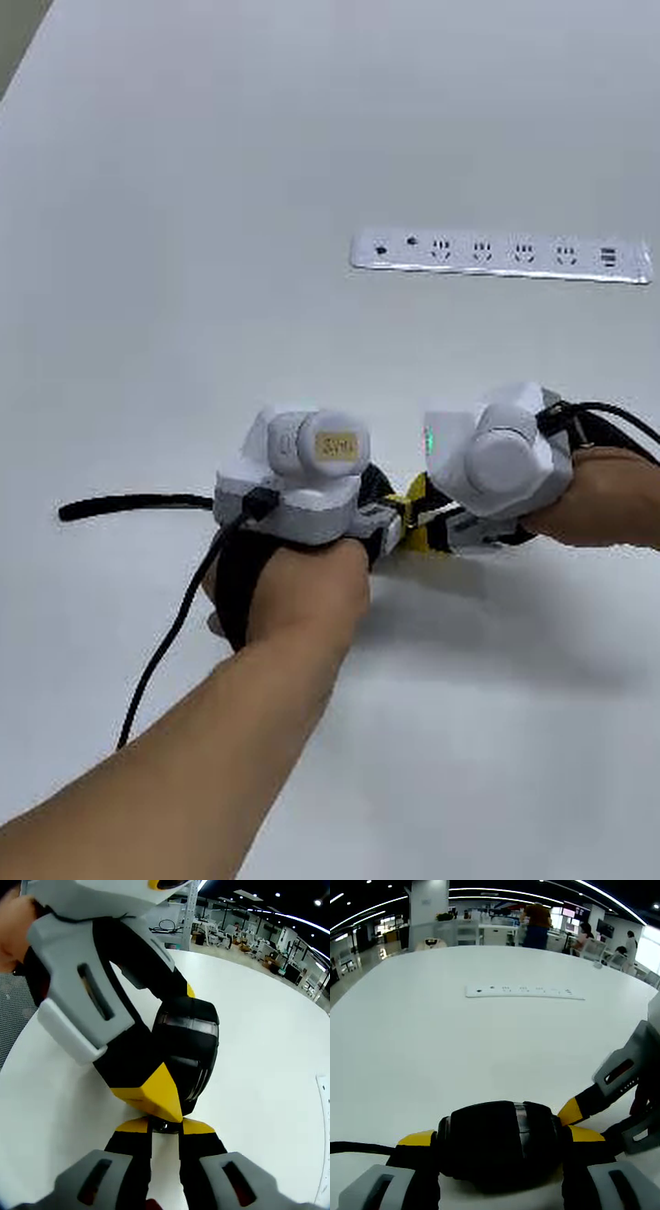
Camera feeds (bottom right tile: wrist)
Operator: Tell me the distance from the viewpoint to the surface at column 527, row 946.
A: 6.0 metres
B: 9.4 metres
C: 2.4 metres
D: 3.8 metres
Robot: C
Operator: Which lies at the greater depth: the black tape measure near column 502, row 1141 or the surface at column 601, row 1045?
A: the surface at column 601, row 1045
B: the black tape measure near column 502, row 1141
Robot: A
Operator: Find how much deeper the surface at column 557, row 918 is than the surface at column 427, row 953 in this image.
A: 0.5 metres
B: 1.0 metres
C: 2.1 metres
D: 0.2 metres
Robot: C
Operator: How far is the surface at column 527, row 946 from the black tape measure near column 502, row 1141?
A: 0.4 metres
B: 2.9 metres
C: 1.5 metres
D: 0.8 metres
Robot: B
